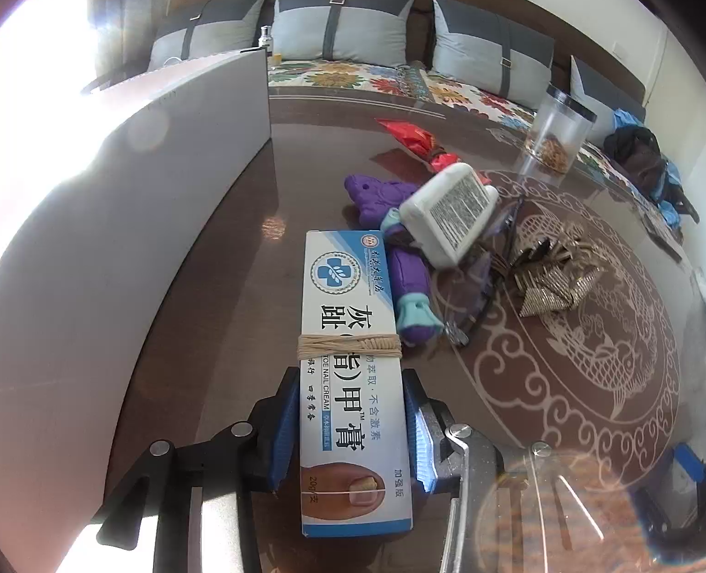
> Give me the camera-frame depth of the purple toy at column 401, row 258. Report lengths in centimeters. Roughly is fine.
About 15 cm.
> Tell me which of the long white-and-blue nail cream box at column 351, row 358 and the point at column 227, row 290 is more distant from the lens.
The point at column 227, row 290.
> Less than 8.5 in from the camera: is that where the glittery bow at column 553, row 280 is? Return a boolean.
True
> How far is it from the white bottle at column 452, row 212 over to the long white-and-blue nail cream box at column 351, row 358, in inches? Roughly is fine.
About 4 in.
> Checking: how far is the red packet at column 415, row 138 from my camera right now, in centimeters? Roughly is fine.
About 23 cm.
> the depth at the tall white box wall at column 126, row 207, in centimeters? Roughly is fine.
About 10 cm.
